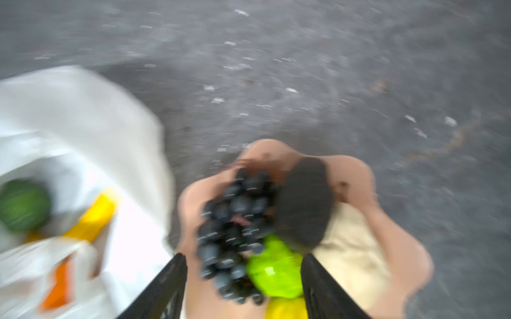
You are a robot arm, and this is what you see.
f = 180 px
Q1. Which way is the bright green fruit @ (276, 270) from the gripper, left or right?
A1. Right

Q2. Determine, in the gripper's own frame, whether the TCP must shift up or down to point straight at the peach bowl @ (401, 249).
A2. Down

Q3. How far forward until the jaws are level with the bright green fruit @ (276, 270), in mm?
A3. 44 millimetres

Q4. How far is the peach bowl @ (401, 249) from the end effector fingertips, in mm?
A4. 173 millimetres

